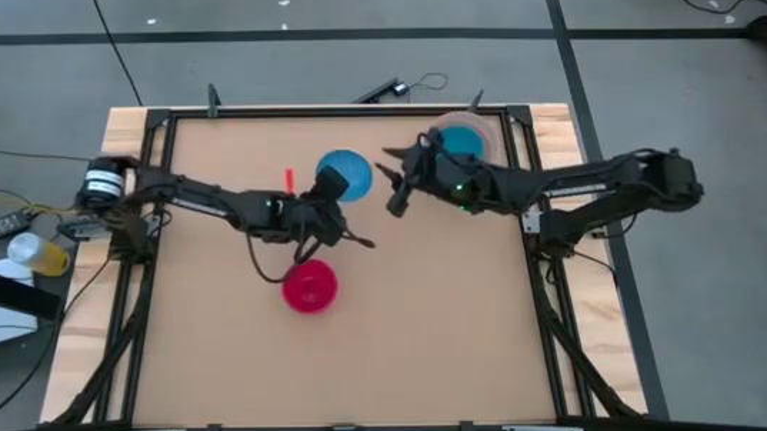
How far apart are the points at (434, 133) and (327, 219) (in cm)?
26.2
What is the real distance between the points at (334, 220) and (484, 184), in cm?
26.3
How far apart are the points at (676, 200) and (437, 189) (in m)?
0.35
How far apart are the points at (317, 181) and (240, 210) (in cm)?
18.6
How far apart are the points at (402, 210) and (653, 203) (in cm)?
39.3
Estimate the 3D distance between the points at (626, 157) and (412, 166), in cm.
32.5
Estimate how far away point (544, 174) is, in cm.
75.1
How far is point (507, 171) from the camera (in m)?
0.78
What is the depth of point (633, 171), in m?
0.68
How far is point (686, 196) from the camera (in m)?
0.68
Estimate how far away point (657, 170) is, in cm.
71.0
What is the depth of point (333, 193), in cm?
87.5
